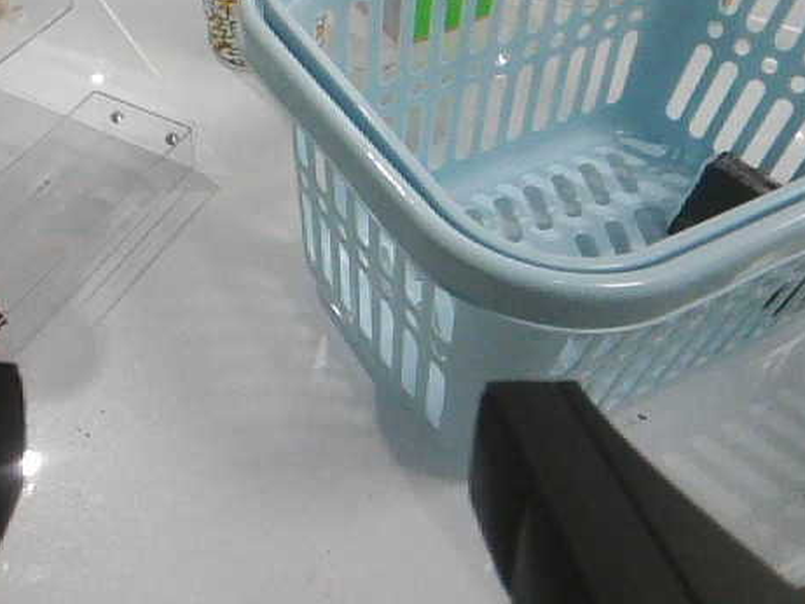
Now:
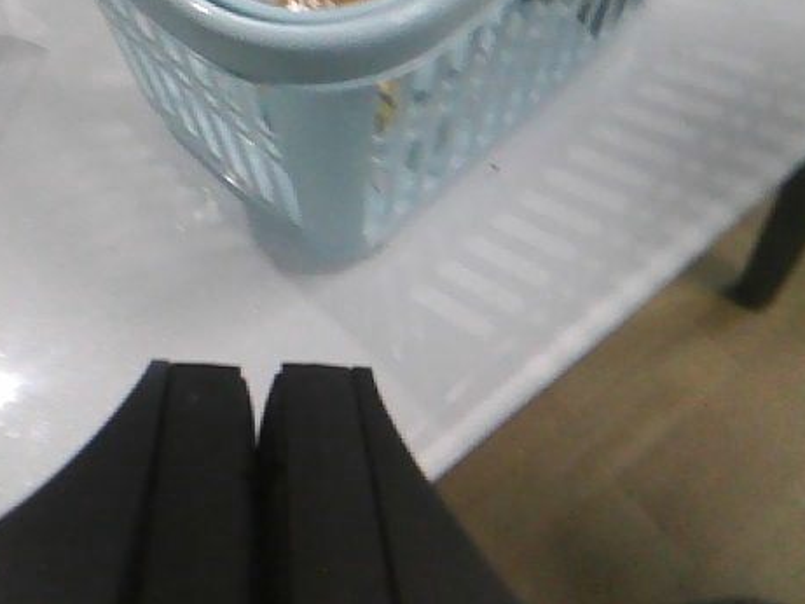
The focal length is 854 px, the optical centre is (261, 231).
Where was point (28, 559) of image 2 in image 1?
on the gripper
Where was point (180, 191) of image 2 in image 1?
[316, 357]
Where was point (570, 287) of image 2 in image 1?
hidden
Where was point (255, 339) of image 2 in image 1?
[361, 527]
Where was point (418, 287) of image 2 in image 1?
hidden
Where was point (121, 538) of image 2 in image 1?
on the gripper
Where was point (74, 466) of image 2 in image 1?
on the gripper
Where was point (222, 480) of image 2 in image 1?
on the gripper
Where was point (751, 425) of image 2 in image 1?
out of view
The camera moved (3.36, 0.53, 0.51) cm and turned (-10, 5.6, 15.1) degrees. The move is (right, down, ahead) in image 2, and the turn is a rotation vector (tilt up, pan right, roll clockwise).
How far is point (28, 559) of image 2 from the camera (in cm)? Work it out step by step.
In image 1: it moves with the camera, so can't triangulate
Depth by eye ≈ 7.3 cm
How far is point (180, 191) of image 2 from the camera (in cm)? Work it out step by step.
In image 1: (316, 357)
Lens distortion: small
With the camera's turn undone = (316, 357) rotated by (10, -5.6, -15.1) degrees = (244, 201)
Parallax in x = 244 - 180 = 64 px
Pixels from centre = 244 - 261 = -17 px
Depth = (focal length · move right - pixels from centre · move ahead) / parallax = (854 · 3.36 - (-17) · 0.51) / 64 = (2869.44 - (-8.67)) / 64 = 2878.11 / 64 = 45.0 cm
